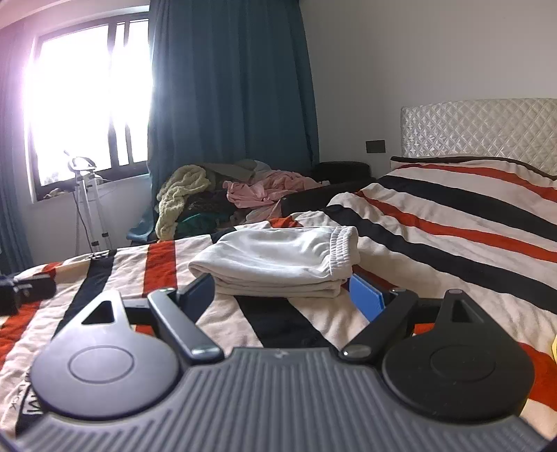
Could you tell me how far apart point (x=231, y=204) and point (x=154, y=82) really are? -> 1.07 m
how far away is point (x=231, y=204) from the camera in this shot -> 1.52 m
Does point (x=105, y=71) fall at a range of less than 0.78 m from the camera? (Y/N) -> N
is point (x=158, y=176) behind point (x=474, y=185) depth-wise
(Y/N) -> Y
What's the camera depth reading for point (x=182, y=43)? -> 1.55 m
